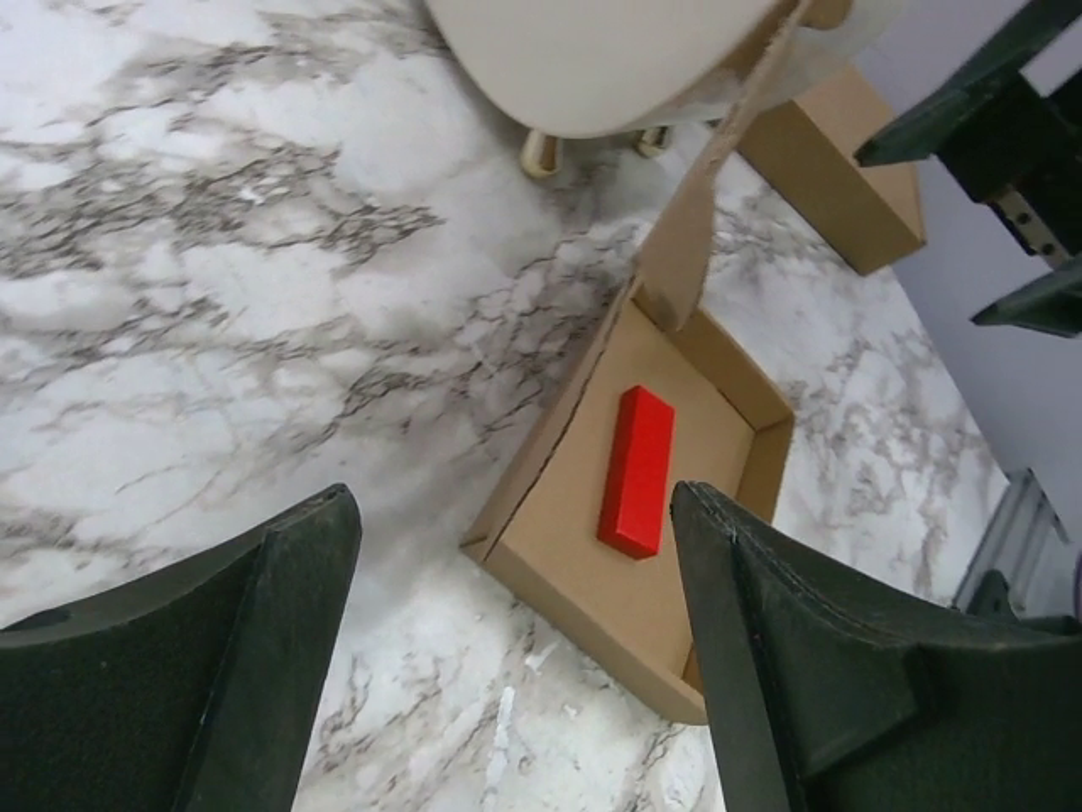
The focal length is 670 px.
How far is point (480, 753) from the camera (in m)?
0.245
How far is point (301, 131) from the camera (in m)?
0.294
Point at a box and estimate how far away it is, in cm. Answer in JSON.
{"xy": [802, 142], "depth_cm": 54.2}
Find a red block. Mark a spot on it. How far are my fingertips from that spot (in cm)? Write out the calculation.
Where the fingertips would meet: pixel (514, 497), depth ≈ 14.9 cm
Red block: pixel (633, 508), depth ≈ 31.6 cm
Forward = object depth - fingertip depth = 31.6 - 14.9 = 16.7 cm
Right of the fingertips ≈ 4.8 cm
Down from the fingertips ≈ 2.6 cm
Straight-line distance = sqrt(forward^2 + right^2 + down^2) = sqrt(16.7^2 + 4.8^2 + 2.6^2) = 17.6 cm
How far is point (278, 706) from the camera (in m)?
0.103
